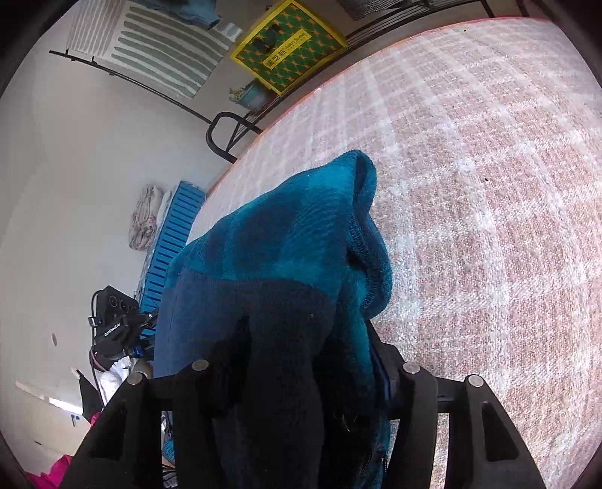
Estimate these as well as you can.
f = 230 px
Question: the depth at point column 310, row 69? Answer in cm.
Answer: 60.9 cm.

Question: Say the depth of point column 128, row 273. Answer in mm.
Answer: 2107 mm.

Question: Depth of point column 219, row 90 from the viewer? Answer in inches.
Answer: 41.2 in.

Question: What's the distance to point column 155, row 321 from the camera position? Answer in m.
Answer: 0.241 m.

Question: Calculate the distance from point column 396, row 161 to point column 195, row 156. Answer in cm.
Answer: 190.3 cm.

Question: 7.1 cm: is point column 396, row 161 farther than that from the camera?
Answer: Yes.

